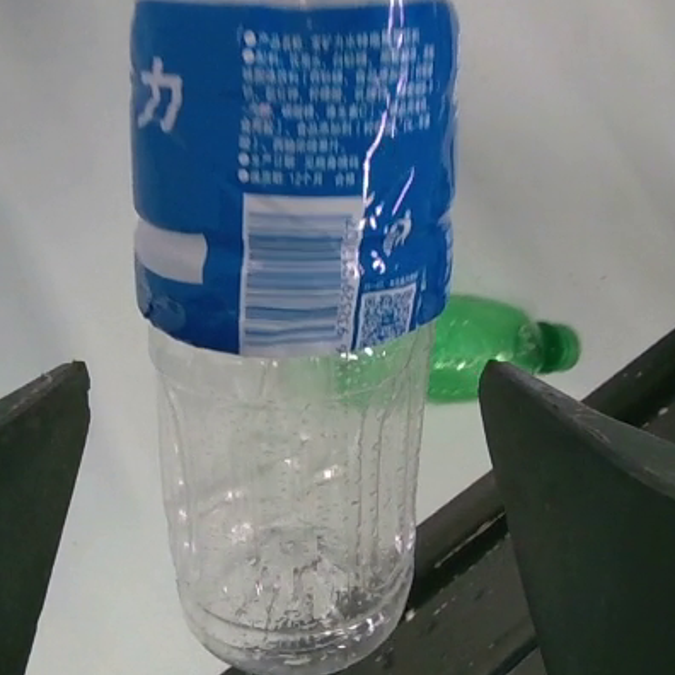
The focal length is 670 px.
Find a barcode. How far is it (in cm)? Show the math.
Location: (299, 271)
Edge pixels: (297, 353), (303, 198)
Apparent size = sqrt((303 - 297)^2 + (353 - 198)^2) = 155 px
Physical size ≈ 2.9 cm
Depth = focal length * physical size / apparent size = 670 * 2.9 / 155 = 12.5 cm
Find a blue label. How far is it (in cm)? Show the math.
Location: (295, 130)
Edge pixels: (292, 355), (294, 11)
Apparent size = sqrt((294 - 292)^2 + (355 - 11)^2) = 344 px
Physical size ≈ 5.9 cm
Depth = focal length * physical size / apparent size = 670 * 5.9 / 344 = 11.5 cm
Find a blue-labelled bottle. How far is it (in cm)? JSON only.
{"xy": [295, 24], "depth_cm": 10.6}
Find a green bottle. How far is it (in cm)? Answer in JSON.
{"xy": [478, 331], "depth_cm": 34.8}
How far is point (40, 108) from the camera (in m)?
0.365
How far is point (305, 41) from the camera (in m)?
0.106
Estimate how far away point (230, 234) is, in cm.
11.7
